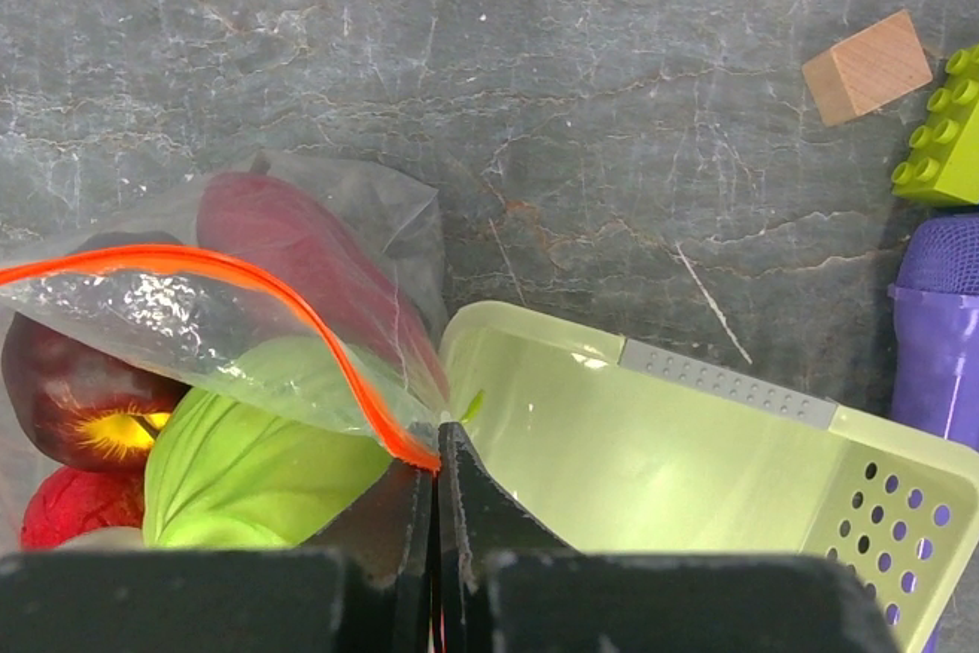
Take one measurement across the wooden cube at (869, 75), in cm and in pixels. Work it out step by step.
True size ≈ 2.9 cm
Edges: (851, 38), (883, 103)
Size in the image = sqrt((883 - 851)^2 + (103 - 38)^2) = 72 px
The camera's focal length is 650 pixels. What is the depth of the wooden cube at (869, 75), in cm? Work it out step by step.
Distance from the camera = focal length * true size / size in the image = 650 * 2.9 / 72 = 26.2 cm
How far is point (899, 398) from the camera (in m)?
0.284
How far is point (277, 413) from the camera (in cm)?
15.6
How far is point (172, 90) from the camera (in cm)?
32.2
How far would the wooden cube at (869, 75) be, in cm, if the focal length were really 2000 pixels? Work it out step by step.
Distance from the camera = focal length * true size / size in the image = 2000 * 2.9 / 72 = 80.6 cm
